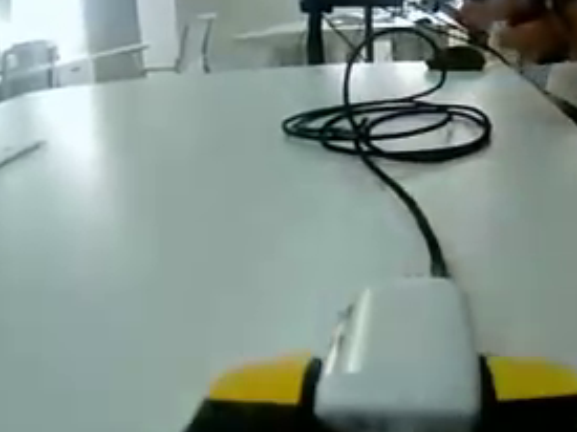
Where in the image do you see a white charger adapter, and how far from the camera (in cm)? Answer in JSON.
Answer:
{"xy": [395, 355], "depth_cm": 9.1}

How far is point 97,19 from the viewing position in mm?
4137

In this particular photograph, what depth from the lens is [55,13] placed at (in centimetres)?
472.9

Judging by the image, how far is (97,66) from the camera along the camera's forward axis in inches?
129.80

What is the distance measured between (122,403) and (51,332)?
6.1 cm

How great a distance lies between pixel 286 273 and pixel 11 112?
0.880 meters

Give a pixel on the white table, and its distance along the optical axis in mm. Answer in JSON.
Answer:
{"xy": [22, 282], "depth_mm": 210}

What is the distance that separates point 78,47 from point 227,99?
5.035m

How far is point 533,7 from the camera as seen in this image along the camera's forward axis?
27.7 centimetres

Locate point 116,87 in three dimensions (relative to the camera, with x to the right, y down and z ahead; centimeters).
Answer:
(-37.6, -25.5, 86.3)

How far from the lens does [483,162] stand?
11.07 inches

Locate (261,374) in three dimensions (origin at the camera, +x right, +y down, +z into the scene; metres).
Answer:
(-0.008, 0.037, 0.099)

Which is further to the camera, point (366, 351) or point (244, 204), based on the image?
point (244, 204)

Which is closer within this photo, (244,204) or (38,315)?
(38,315)

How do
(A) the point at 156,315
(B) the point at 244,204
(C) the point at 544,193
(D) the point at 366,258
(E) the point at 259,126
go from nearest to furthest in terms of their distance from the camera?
1. (A) the point at 156,315
2. (D) the point at 366,258
3. (C) the point at 544,193
4. (B) the point at 244,204
5. (E) the point at 259,126

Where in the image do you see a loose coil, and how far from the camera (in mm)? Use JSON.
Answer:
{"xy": [389, 126], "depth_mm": 382}

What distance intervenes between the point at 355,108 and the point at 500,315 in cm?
33.3

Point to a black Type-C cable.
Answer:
(410, 202)

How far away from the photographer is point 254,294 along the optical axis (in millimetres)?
186

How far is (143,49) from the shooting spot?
3689mm

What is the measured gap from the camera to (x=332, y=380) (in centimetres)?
9.0
